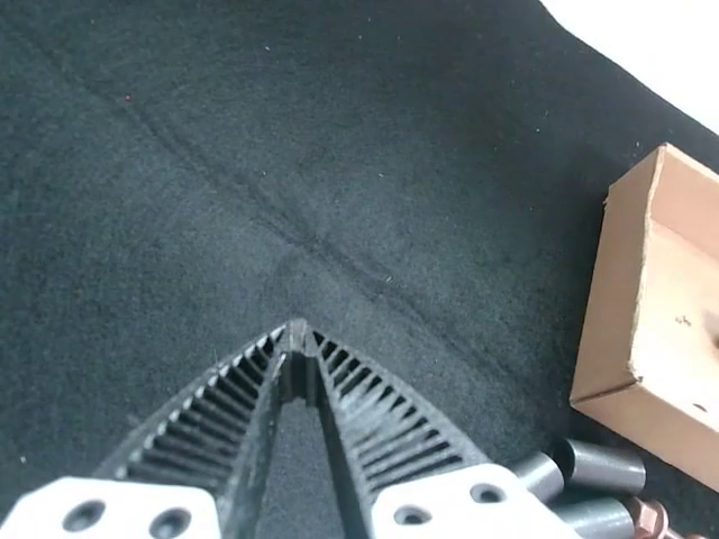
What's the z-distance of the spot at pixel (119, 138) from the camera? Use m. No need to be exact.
about 0.21 meters
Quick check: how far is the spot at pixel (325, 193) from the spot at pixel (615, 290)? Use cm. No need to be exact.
about 14 centimeters
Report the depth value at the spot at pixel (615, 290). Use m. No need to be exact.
about 0.24 meters
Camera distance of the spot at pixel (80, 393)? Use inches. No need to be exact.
about 6 inches
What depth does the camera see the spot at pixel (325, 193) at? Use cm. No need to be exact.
about 23 centimeters
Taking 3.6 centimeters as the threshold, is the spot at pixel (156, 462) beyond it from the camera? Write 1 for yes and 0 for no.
1
